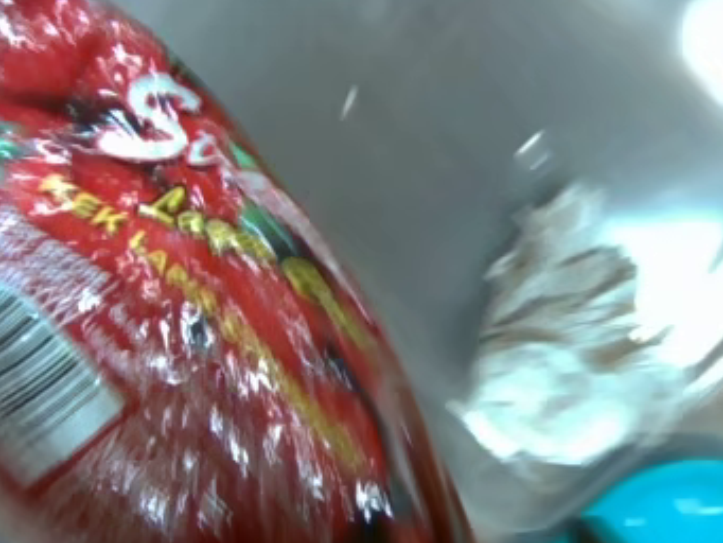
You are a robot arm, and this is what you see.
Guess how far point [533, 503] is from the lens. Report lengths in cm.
Around 22.8 centimetres.
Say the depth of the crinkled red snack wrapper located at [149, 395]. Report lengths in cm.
Around 8.8 centimetres.
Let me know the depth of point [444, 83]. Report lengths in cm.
Around 22.3 centimetres.
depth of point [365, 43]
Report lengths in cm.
Around 22.6 centimetres.
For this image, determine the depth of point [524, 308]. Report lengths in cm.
Around 22.5 centimetres.
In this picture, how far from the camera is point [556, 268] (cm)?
Around 22.3 centimetres.
